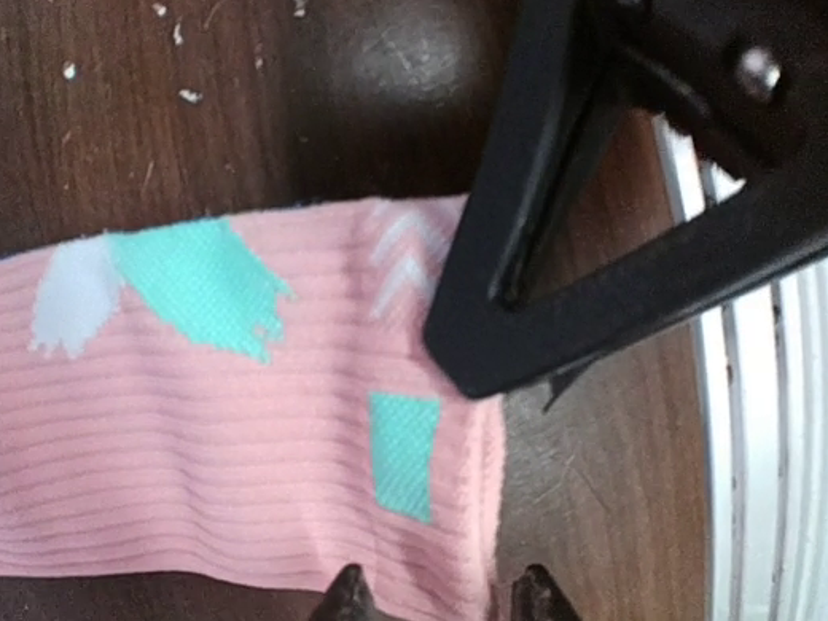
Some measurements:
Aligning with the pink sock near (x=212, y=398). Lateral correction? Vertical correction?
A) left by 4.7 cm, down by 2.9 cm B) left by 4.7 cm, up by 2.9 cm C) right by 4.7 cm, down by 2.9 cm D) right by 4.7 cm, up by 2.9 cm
B) left by 4.7 cm, up by 2.9 cm
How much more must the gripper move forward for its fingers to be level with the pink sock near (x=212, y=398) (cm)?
2.2 cm
